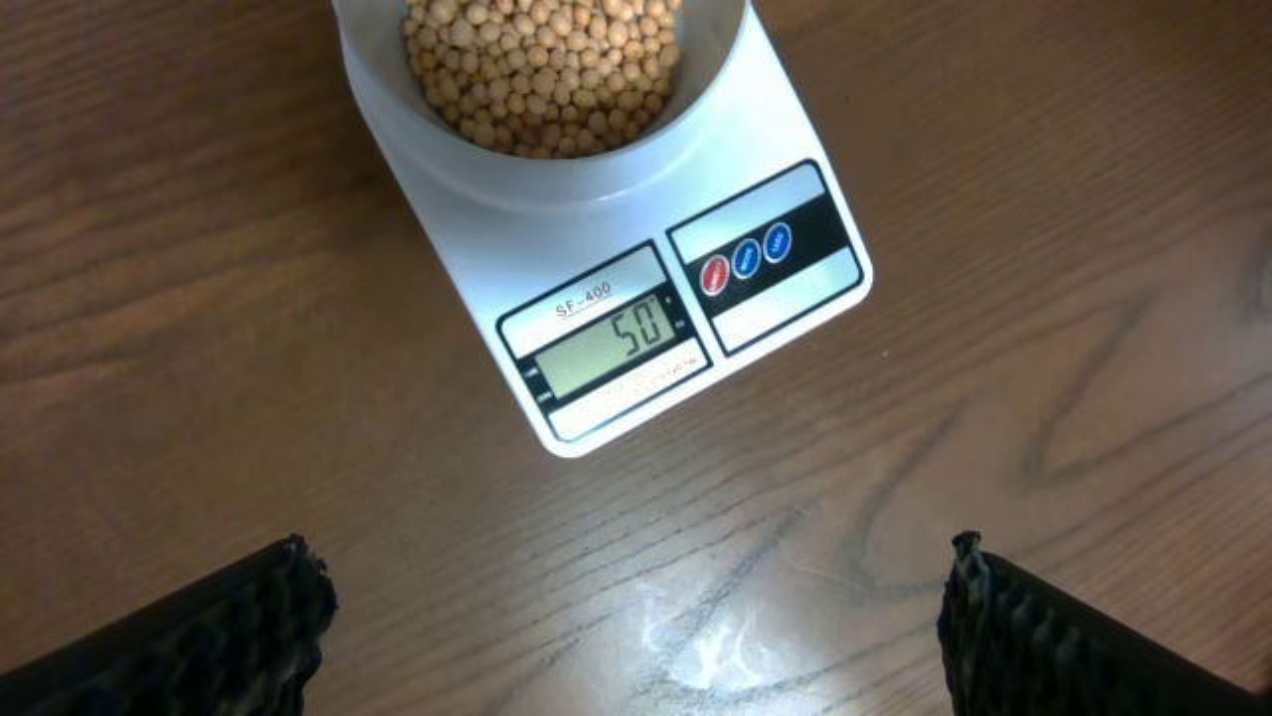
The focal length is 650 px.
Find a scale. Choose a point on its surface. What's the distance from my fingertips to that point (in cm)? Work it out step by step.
Where the fingertips would meet: pixel (635, 587), depth ≈ 9.5 cm
Scale: pixel (650, 259), depth ≈ 24.7 cm
Forward = object depth - fingertip depth = 24.7 - 9.5 = 15.2 cm
Right of the fingertips ≈ 0.4 cm
Down from the fingertips ≈ -7.2 cm
Total distance = √(forward² + right² + down²) = √(15.2² + 0.4² + (-7.2)²) = 16.8 cm
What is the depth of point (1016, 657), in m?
0.08
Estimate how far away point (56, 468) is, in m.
0.24
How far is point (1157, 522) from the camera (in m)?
0.30
